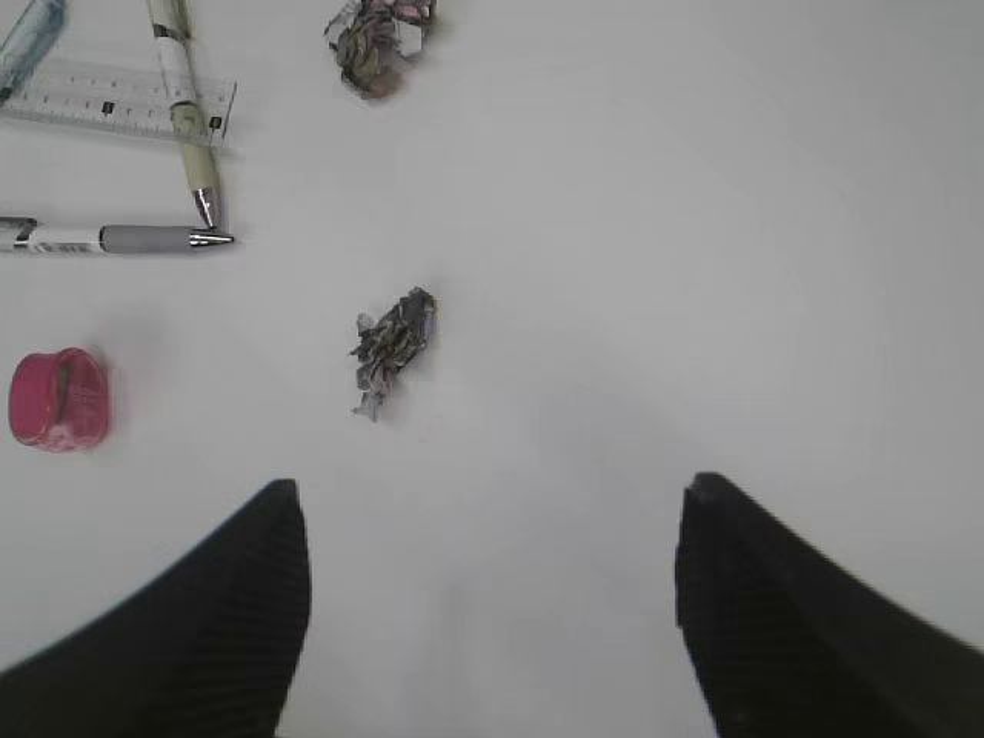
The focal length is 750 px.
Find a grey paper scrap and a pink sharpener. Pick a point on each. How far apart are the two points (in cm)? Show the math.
Grey paper scrap: pixel (402, 334), depth ≈ 29.8 cm
Pink sharpener: pixel (59, 391), depth ≈ 29.5 cm
Gap across the image ≈ 13.4 cm
Depth gap = 29.8 - 29.5 = 0.3 cm
Total distance = √(gap across the image² + depth gap²) = √(13.4² + 0.3²) = 13.4 cm
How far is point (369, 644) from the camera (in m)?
0.295
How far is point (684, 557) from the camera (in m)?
0.115
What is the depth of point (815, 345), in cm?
29.0
